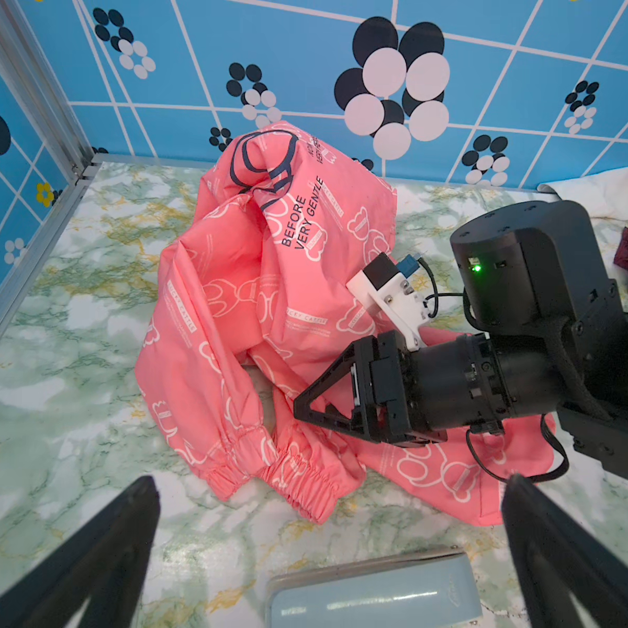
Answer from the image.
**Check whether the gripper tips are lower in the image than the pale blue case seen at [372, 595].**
Nope.

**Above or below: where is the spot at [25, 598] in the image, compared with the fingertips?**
Below.

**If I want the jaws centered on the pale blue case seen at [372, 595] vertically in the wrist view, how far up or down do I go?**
17.4 centimeters down.

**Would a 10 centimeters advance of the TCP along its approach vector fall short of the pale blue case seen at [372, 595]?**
Nope.

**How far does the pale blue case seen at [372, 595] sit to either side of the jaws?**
3.1 centimeters right.

